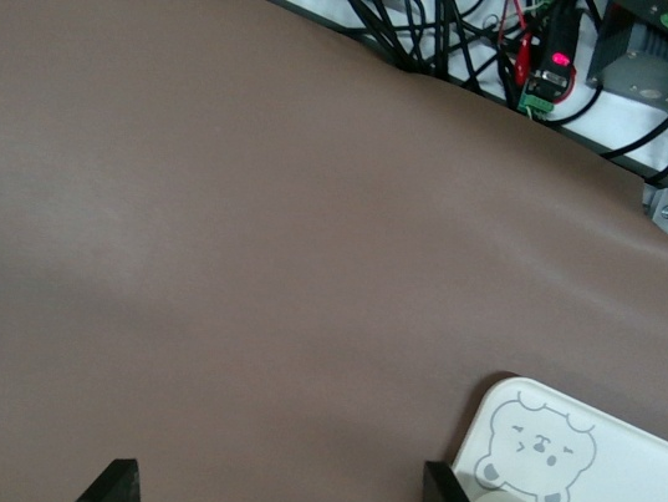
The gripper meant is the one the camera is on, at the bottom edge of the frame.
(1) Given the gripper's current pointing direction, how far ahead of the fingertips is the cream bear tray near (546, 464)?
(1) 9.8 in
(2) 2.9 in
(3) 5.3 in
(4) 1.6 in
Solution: (1) 9.8 in
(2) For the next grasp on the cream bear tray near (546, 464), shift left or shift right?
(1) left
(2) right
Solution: (2) right
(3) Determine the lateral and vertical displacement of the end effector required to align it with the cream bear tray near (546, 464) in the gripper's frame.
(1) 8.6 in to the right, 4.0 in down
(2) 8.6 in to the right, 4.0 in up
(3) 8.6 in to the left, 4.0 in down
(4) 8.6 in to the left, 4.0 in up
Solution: (1) 8.6 in to the right, 4.0 in down
